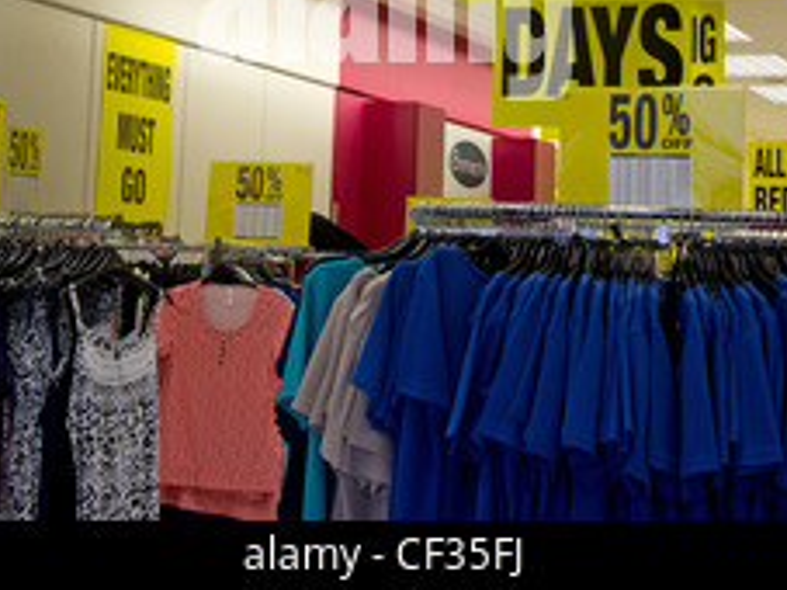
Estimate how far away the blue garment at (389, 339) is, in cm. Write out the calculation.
Edge pixels: (402, 262), (375, 430)
Actual span ≈ 32.5 cm
Apparent span = √((402 − 375)² + (430 − 262)²) = 170 px
Focal length ≈ 1670 px
Distance from the camera = focal length × actual span / apparent span = 1670 × 32.5 / 170 = 319.3 cm
